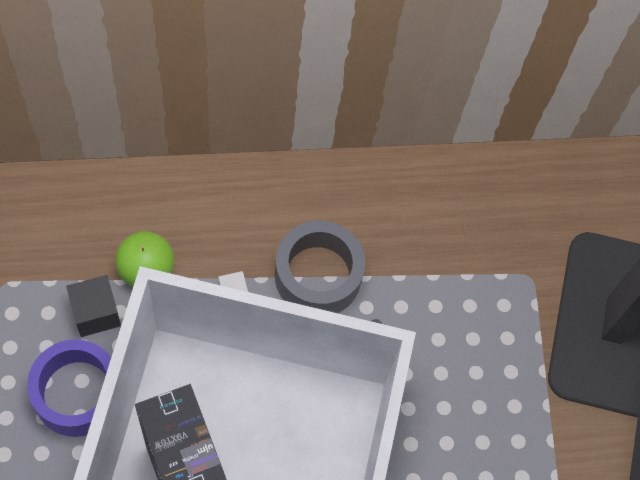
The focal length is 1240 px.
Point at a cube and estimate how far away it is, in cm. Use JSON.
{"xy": [93, 306], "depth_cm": 141.6}
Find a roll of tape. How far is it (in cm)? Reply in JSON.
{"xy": [48, 368], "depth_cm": 140.5}
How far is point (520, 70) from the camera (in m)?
1.749
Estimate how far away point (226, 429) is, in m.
1.417
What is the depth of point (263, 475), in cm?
140.0
